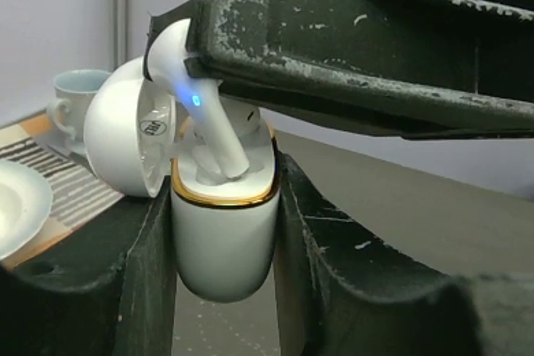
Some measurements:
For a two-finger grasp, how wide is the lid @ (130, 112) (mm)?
19 mm
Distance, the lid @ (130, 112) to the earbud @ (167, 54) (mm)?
15 mm
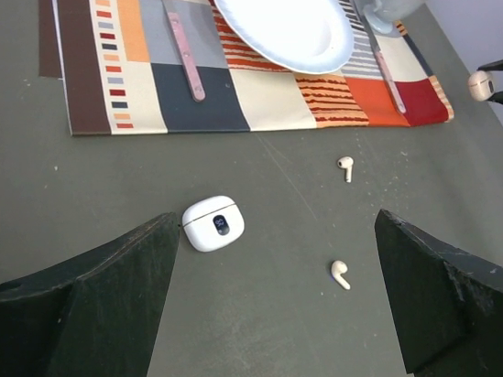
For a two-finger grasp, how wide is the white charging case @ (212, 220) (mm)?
52 mm
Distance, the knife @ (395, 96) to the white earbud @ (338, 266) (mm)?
305 mm
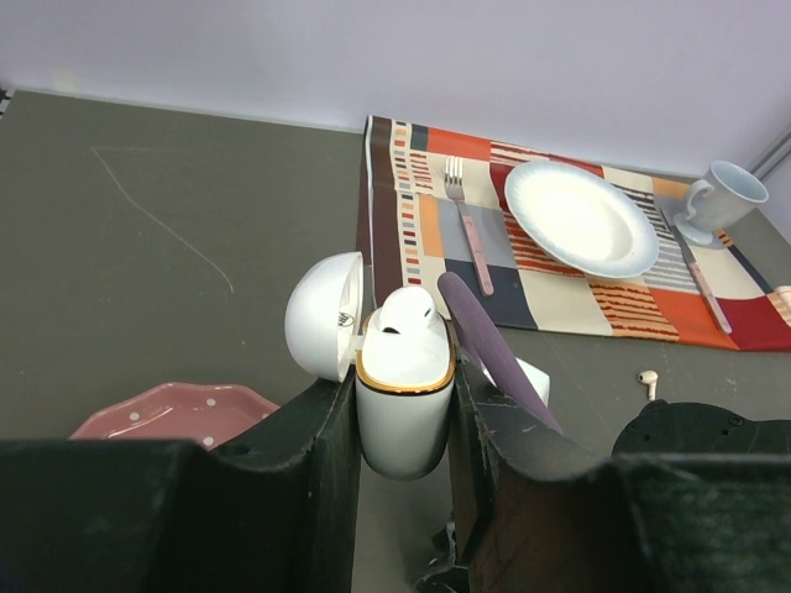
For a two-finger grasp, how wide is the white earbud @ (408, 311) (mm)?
14 mm
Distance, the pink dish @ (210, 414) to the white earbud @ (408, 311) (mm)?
288 mm
